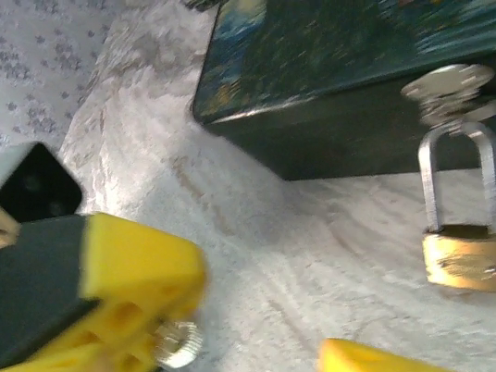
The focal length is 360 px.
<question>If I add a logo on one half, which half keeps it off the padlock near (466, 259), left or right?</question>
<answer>left</answer>
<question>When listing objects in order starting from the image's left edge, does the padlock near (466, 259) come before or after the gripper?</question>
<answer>after</answer>
